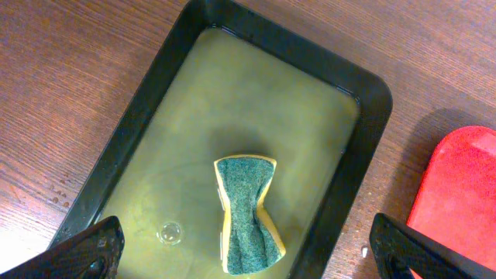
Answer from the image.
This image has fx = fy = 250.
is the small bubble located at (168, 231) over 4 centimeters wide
No

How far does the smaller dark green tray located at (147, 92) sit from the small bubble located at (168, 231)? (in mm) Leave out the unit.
120

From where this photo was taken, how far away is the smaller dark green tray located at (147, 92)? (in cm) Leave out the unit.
20.2

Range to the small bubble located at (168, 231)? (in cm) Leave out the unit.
21.9

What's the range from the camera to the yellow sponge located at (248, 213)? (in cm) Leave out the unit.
20.0

